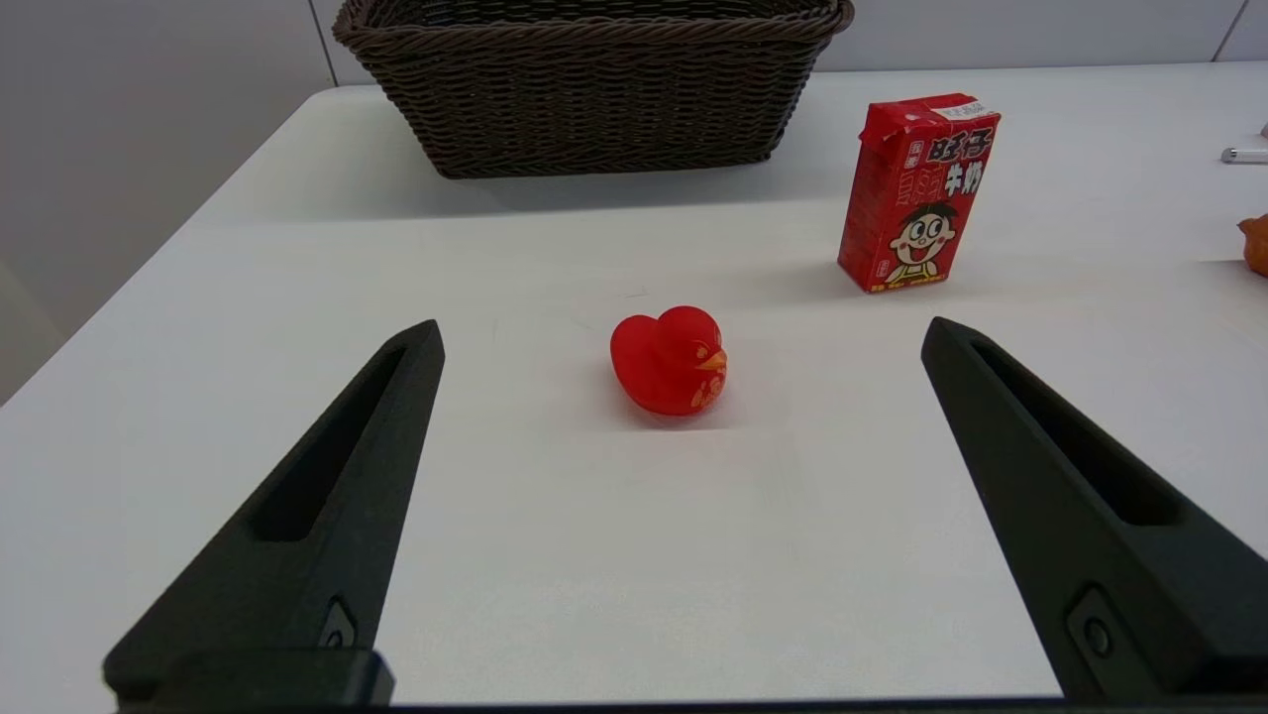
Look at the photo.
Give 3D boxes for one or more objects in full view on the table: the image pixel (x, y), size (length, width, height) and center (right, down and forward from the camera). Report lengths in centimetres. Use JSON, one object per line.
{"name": "red heart-shaped object", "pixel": [675, 363], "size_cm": [4.9, 3.2, 3.7], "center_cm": [1.2, 0.6, 25.4]}

